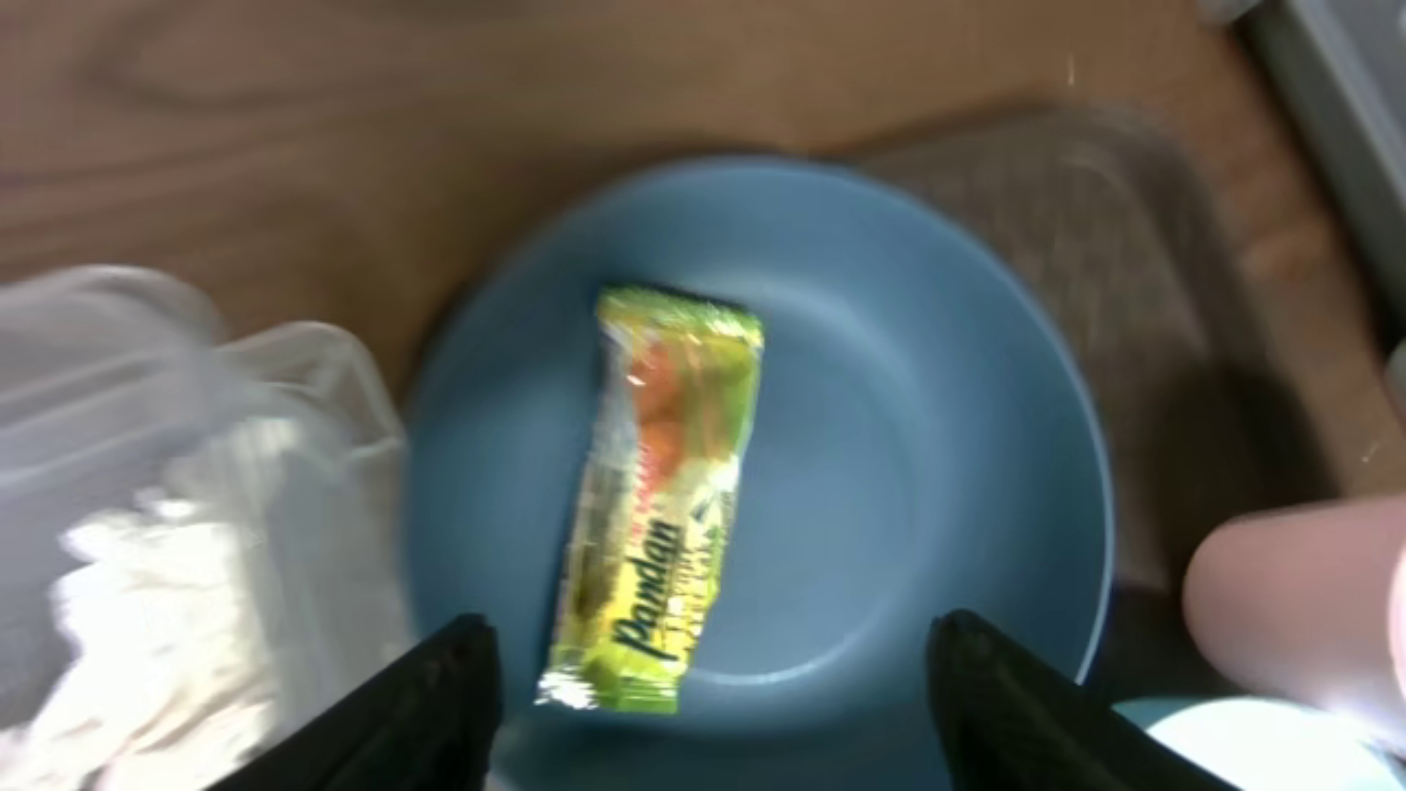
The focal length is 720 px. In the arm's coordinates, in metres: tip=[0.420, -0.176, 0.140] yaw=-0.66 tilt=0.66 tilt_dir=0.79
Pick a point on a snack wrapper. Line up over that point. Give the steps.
Snack wrapper: pixel (655, 506)
Going straight down, the gripper lands at: (665, 588)
Gap right in the picture ≈ -0.004 m
Gap up in the picture ≈ 0.025 m
Picture right, in the arm's axes = (cos(yaw), sin(yaw)) = (cos(-0.66), sin(-0.66)) = (0.790, -0.613)
Picture up, in the arm's axes = (-sin(yaw), cos(yaw)) = (0.613, 0.790)
Move = gap right × picture right + gap up × picture up = -0.004 × (0.790, -0.613) + 0.025 × (0.613, 0.790) = (0.012, 0.022) m
Goal = tip + move = (0.420, -0.176) + (0.012, 0.022) = (0.432, -0.154) m
Distance to move = √(0.012² + 0.022²) = 0.025 m
Lined up already (within 0.02 m)? 0.025 ≥ 0.02, so no
